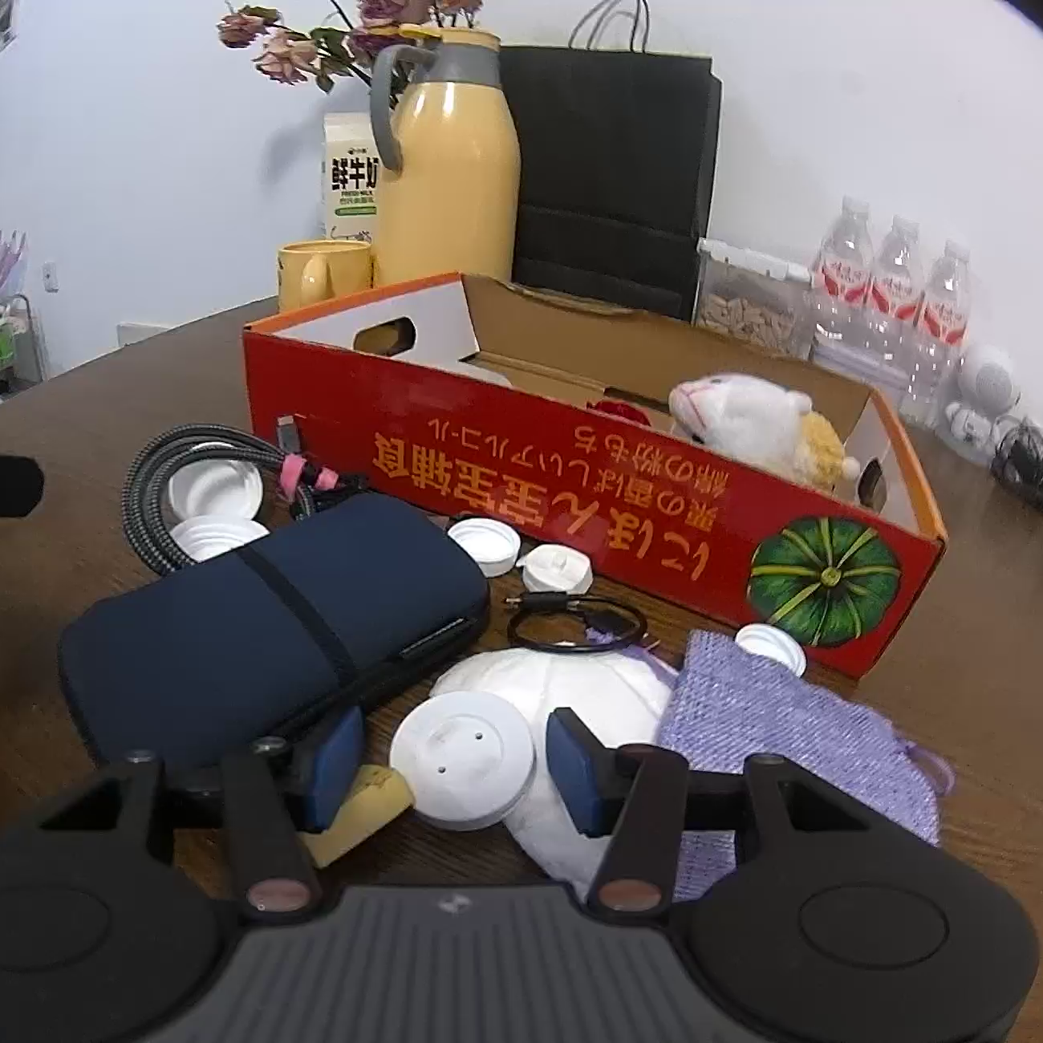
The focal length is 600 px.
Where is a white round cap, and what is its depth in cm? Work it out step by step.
Location: (462, 759)
Endpoints: (409, 790), (529, 725)
Span in pixels = sqrt((529 - 409)**2 + (790 - 725)**2) = 136 px
Physical span ~ 3.2 cm
Distance from the camera = focal length * physical span / span in pixels = 600 * 3.2 / 136 = 14.1 cm
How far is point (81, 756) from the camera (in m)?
0.159
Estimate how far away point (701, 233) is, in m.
0.504
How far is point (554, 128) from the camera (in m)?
0.494
